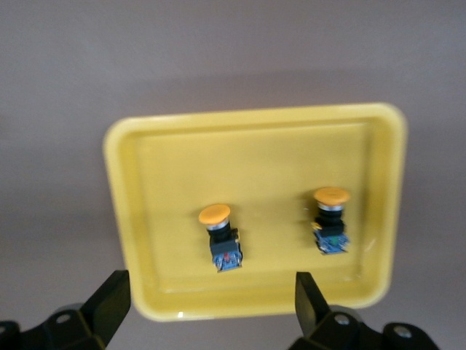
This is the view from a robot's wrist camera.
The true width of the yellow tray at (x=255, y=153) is 330 millimetres.
